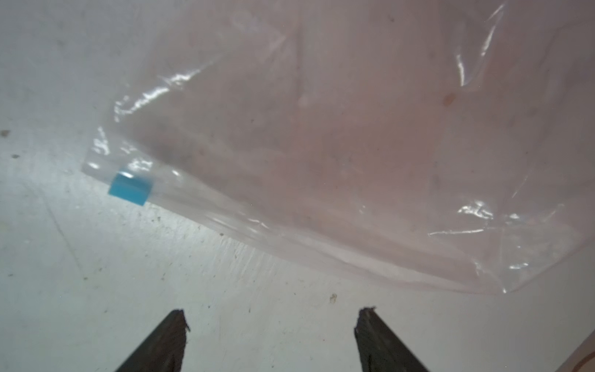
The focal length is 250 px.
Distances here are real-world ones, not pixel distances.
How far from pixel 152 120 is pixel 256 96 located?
5.0 centimetres

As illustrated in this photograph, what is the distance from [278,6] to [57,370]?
0.227 meters

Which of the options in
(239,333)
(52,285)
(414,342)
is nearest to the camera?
(52,285)

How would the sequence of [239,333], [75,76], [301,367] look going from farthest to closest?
[301,367] > [239,333] > [75,76]

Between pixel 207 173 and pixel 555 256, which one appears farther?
pixel 555 256

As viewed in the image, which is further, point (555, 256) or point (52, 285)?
point (555, 256)

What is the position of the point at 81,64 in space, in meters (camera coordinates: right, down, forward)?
(-0.091, -0.048, 0.093)

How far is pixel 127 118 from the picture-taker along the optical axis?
10.5 cm

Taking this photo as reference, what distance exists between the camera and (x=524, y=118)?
0.554 ft

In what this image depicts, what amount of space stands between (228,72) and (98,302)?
138 millimetres

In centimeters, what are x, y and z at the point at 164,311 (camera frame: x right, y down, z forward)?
(-8.1, 7.1, 14.3)

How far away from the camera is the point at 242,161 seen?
12.7 cm

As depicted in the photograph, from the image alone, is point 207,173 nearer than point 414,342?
Yes

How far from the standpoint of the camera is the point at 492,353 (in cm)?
25.9

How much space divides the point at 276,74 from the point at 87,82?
3.26 inches

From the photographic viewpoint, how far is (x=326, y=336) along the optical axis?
189 millimetres

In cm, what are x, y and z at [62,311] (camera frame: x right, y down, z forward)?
(-13.1, 6.6, 12.5)

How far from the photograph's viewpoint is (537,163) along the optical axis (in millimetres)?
186

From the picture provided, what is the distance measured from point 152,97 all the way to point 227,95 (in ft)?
0.110

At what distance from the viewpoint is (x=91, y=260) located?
12.1 centimetres

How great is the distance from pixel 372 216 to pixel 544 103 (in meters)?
0.124

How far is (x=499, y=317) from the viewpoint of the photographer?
24.1 cm

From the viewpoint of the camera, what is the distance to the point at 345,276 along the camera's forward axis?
0.570 ft
